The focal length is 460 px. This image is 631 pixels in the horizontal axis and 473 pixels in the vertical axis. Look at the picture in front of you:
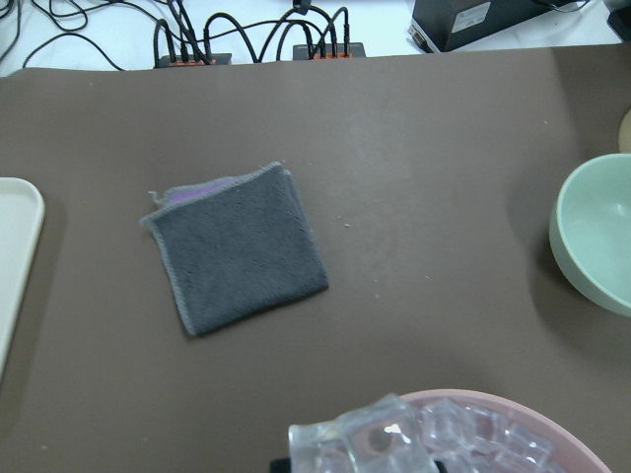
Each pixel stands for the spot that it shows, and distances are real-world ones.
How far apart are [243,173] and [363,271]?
5.66 inches

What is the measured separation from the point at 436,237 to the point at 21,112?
420mm

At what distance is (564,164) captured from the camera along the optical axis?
16.71 inches

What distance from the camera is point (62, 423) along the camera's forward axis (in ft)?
1.11

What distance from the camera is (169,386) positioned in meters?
0.35

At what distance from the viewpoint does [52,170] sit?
0.42 metres

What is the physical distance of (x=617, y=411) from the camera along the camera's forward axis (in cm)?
34.0

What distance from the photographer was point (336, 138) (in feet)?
1.44

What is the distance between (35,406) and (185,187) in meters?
0.21

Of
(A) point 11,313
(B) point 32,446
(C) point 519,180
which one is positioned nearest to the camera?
(B) point 32,446

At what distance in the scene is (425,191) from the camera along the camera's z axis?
0.41m

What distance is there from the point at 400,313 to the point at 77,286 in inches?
10.60

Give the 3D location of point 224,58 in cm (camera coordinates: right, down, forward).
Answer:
(-11.8, -22.6, 58.3)

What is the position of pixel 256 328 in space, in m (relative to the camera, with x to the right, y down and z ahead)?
(-0.048, 0.075, 0.367)

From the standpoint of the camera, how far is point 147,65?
60.8cm

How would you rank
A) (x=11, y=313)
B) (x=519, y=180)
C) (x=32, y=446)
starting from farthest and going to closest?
(x=519, y=180) > (x=11, y=313) > (x=32, y=446)

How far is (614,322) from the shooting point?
367 millimetres

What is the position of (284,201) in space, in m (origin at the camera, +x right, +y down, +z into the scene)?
(-0.028, -0.029, 0.396)

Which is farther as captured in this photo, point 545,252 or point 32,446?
point 545,252

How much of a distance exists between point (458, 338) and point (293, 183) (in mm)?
193

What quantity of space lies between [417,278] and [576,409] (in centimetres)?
15.1

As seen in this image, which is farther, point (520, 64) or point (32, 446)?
point (520, 64)

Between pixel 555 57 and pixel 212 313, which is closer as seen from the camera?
pixel 212 313
